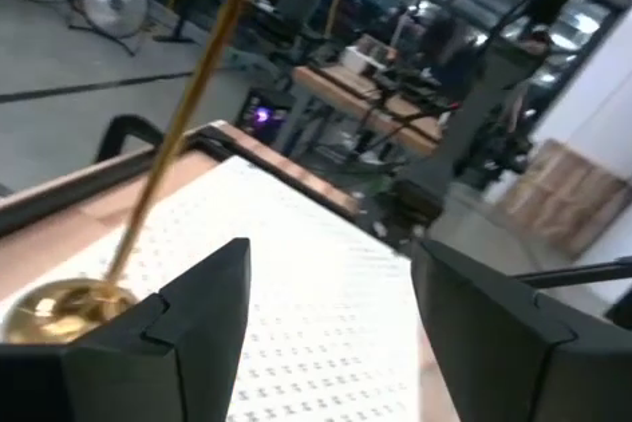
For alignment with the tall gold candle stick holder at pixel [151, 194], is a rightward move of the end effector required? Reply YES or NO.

NO

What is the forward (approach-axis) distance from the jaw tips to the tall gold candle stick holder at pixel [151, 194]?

around 6.2 centimetres

